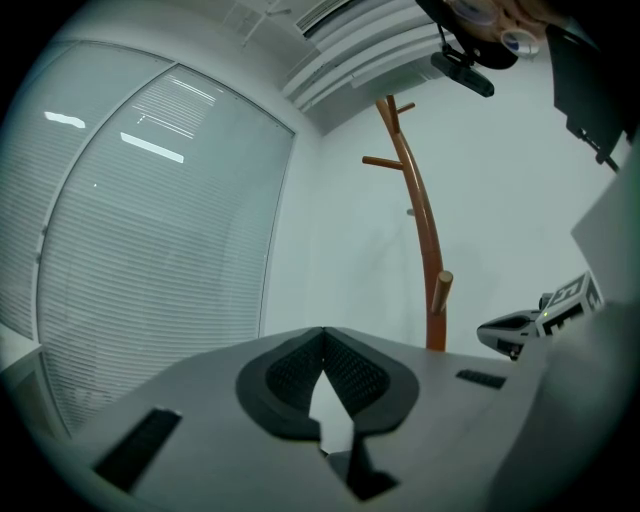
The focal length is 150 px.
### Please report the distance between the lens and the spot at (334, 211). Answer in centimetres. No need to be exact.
81 cm.

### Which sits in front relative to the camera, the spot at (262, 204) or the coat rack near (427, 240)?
The coat rack near (427, 240).

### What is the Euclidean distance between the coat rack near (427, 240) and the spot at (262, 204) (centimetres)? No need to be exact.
65 cm.

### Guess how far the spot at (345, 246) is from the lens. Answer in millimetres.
724 mm.

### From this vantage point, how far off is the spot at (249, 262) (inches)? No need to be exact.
23 in.

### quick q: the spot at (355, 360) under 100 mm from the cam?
Yes.

